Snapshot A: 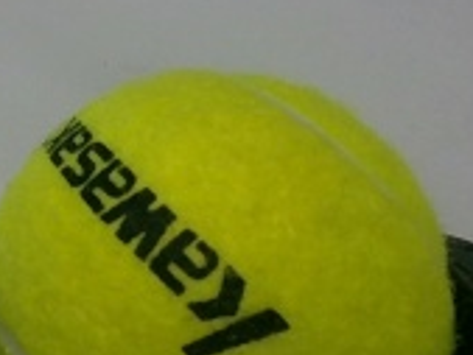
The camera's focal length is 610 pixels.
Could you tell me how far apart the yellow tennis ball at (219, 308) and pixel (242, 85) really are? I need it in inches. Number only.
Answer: 1.2
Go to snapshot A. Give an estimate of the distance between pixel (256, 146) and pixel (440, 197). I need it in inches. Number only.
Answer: 3.9
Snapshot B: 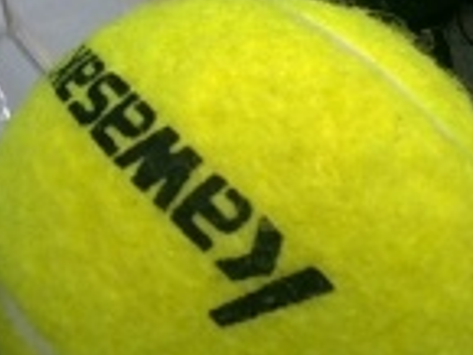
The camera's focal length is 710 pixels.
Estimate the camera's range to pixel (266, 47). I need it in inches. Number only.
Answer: 2.8
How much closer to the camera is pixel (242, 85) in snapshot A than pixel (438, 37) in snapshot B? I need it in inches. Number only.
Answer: 64.0
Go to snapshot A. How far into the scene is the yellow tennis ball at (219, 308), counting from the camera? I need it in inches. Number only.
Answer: 2.5
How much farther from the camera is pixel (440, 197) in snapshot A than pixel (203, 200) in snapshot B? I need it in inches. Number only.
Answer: 3.6
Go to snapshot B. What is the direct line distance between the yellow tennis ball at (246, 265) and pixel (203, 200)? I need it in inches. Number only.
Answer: 0.3
